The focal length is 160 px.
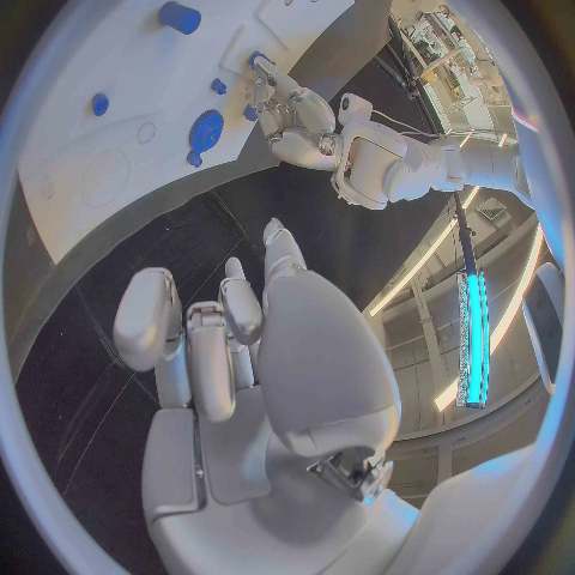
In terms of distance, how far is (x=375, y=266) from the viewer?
1.115 meters

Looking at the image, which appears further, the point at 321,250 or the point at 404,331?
the point at 404,331

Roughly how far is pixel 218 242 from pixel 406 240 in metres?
1.334

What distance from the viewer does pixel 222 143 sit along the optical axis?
0.263 m

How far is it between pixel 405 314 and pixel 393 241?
7.263ft

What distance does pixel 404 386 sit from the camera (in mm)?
2122

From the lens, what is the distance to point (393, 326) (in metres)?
2.630

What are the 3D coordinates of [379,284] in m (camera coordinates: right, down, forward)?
(0.797, -0.020, 1.184)

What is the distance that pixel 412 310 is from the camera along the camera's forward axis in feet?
7.878

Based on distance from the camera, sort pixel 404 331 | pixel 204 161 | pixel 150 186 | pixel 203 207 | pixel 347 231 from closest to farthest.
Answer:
pixel 150 186 → pixel 204 161 → pixel 203 207 → pixel 347 231 → pixel 404 331

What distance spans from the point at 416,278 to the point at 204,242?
3134 mm

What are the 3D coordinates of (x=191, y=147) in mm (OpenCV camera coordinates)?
(-149, -183, 202)

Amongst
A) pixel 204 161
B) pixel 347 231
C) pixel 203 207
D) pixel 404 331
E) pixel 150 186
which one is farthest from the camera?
pixel 404 331

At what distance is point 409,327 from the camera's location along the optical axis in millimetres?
2371

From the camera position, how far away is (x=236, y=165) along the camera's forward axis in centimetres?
39.7

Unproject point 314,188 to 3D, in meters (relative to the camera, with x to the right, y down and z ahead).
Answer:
(0.200, -0.485, 0.908)

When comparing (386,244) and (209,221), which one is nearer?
(209,221)

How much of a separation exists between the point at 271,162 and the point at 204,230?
47.5 cm

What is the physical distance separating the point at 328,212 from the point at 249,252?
0.560 meters

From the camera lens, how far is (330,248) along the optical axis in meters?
1.080

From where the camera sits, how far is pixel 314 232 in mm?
1041

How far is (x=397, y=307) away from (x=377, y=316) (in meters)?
0.536
